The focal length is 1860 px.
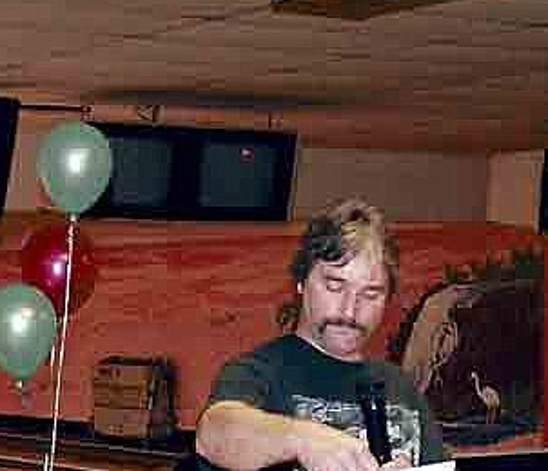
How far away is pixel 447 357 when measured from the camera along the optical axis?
11563mm

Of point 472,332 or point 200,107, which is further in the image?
point 472,332

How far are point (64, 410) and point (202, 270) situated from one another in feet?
7.94

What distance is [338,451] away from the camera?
2.23 meters

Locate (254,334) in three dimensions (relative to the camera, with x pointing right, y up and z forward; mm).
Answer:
(-128, -662, 12451)

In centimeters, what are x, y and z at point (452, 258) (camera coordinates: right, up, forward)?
(109, -14, 1142)

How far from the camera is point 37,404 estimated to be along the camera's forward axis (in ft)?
51.5

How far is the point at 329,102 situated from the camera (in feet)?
23.9

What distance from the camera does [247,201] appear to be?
7477 mm

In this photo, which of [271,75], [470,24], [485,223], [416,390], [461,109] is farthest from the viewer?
[485,223]

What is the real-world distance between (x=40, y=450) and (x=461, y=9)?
956 centimetres

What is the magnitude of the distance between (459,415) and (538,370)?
773 millimetres

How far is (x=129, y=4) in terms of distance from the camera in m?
4.94

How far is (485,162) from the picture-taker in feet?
32.7

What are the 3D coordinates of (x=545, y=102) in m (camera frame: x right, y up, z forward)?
(1.06, 0.52, 7.36)

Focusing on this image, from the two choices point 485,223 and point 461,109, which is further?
point 485,223

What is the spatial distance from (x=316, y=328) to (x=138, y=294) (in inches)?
438

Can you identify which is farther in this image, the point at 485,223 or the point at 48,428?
the point at 48,428

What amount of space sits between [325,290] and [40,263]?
11.8 ft

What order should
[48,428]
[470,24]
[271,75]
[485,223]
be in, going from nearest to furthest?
[470,24], [271,75], [485,223], [48,428]

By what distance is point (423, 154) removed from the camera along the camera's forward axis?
9780 mm

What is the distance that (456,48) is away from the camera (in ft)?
19.0

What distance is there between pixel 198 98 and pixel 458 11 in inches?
89.7
